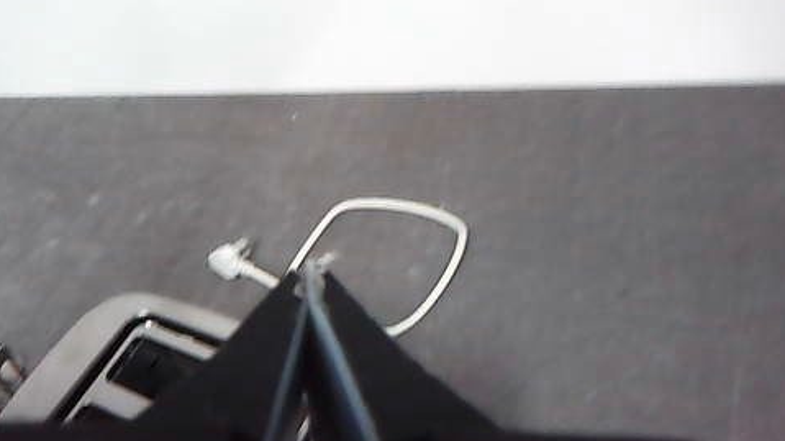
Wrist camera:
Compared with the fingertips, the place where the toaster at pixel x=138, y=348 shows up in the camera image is lower.
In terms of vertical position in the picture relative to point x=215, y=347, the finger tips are further up.
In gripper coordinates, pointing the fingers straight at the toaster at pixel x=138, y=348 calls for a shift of 0.121 meters to the left and 0.234 meters down.
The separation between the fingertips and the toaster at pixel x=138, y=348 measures 0.395 meters.
